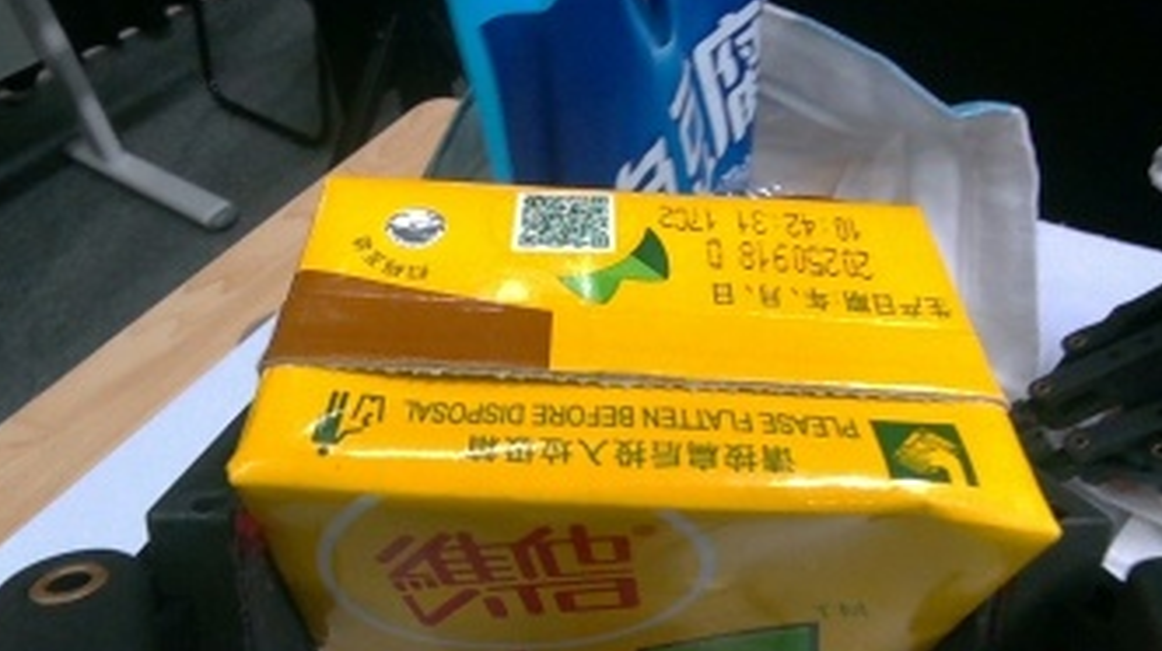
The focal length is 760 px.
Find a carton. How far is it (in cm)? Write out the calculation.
Pixel: (617, 509)
Endpoints: (228, 477), (1056, 520)
Span in the image = √((1056 − 228)² + (520 − 477)²) = 829 px
Real span ≈ 7.0 cm
Depth = focal length × real span ÷ span in the image = 760 × 7.0 ÷ 829 = 6.4 cm
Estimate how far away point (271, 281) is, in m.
0.43
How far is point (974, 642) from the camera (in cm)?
7.5
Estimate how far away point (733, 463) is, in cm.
6.5
